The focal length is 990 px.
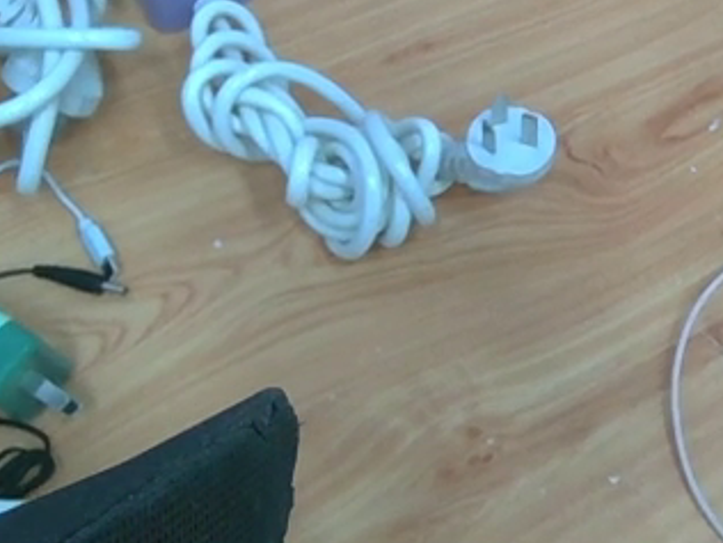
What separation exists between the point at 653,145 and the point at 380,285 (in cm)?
13.6

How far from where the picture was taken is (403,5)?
453mm

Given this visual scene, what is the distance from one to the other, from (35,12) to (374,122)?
128 mm

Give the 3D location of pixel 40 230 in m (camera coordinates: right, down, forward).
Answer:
(-0.121, -0.016, 0.423)

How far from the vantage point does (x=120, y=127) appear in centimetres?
43.7

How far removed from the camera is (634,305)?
400 millimetres

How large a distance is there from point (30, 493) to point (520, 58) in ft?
0.859

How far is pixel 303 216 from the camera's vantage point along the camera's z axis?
40.6 cm

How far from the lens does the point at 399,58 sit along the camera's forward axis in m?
0.444

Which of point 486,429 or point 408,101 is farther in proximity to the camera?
point 408,101

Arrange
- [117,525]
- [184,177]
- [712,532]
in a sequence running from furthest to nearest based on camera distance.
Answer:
1. [184,177]
2. [712,532]
3. [117,525]

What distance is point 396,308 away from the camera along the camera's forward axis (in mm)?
405

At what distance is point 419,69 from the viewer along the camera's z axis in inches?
17.39

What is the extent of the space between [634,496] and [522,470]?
4.5 centimetres

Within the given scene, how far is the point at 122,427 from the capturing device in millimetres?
394

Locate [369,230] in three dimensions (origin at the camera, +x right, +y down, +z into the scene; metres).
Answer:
(0.005, -0.016, 0.384)

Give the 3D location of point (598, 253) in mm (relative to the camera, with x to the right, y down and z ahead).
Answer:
(100, -8, 409)

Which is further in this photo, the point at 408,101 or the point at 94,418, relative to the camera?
the point at 408,101

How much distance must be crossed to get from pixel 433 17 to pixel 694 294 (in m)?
0.171

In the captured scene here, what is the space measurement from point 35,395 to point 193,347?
5.8cm

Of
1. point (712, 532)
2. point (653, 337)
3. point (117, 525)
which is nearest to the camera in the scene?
point (117, 525)

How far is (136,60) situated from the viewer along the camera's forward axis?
447 mm
